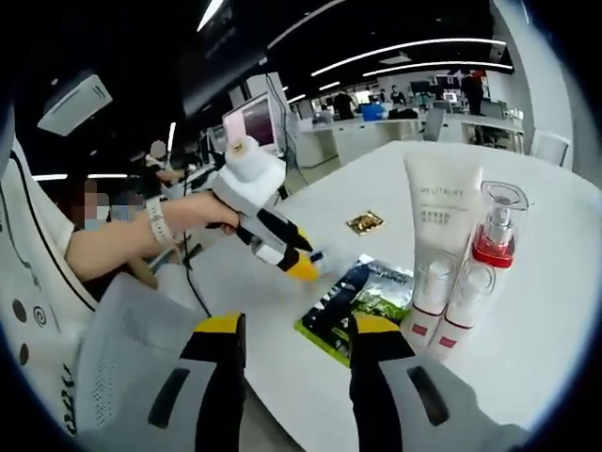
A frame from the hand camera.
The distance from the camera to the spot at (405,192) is 453 millimeters.
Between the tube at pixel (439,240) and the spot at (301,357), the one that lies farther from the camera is the spot at (301,357).
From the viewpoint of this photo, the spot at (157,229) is 191 millimeters away.
